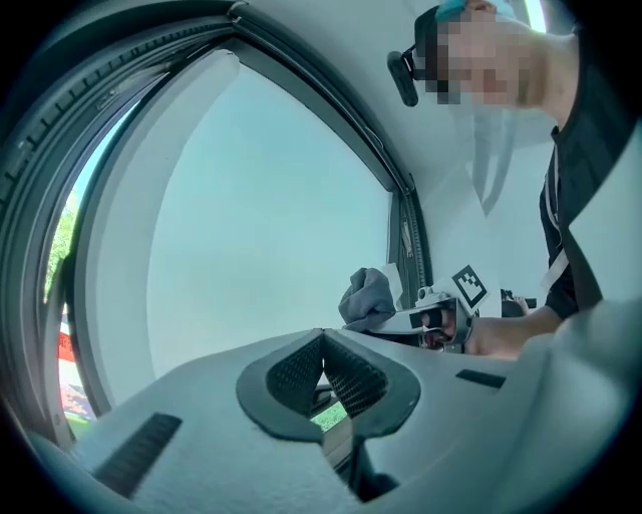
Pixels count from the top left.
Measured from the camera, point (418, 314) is 17 cm away.
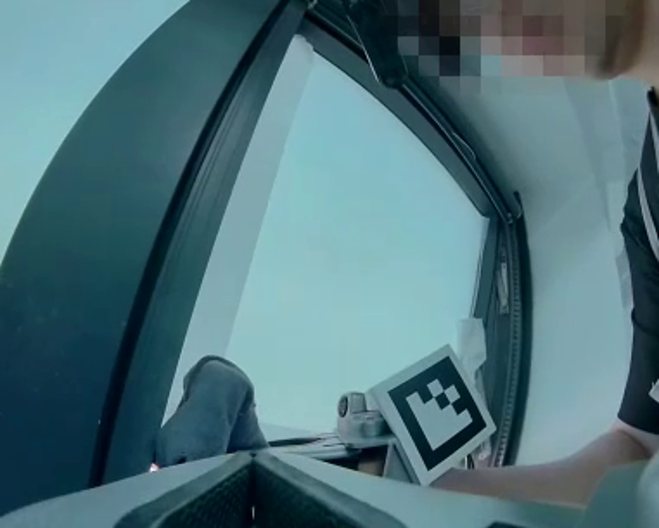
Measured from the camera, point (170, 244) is 15 cm away.
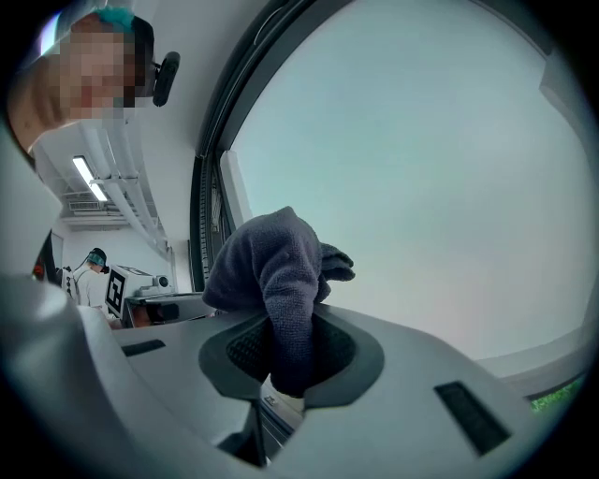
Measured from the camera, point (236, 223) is 43 cm away.
